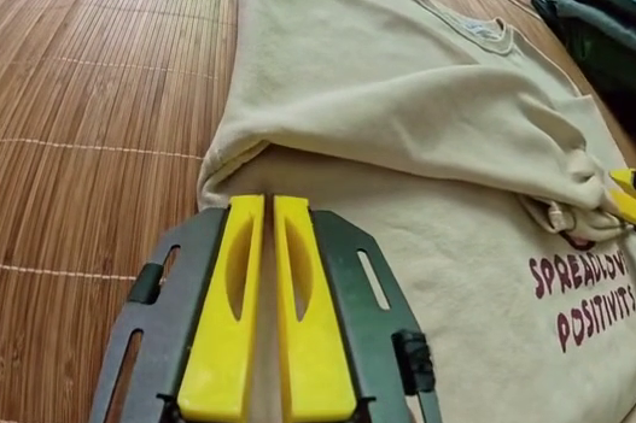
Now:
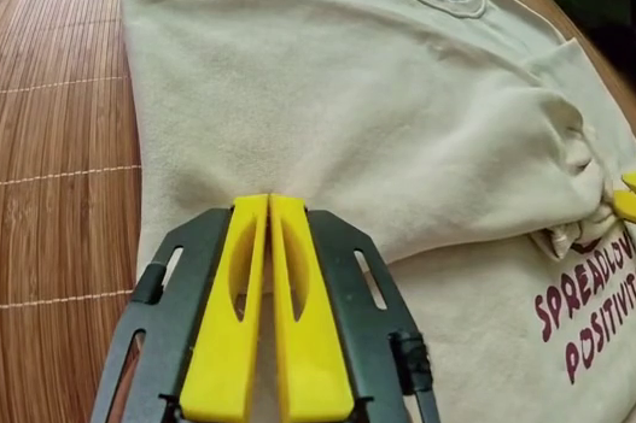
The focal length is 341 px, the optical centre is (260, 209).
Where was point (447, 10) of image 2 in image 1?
[477, 43]
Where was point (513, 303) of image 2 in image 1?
[519, 269]
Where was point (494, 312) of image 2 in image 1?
[503, 270]
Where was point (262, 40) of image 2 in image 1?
[323, 25]
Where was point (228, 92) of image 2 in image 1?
[294, 52]
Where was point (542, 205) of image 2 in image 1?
[546, 192]
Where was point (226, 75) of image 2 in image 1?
[293, 41]
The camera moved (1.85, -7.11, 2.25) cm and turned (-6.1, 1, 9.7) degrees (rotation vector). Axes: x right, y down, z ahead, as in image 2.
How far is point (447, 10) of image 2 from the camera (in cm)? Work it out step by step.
Same point in image 1: (477, 43)
Lens distortion: too large to triangulate
Depth ≈ 31.8 cm
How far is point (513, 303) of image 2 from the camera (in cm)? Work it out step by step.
Same point in image 1: (519, 269)
Lens distortion: too large to triangulate
Depth ≈ 18.0 cm
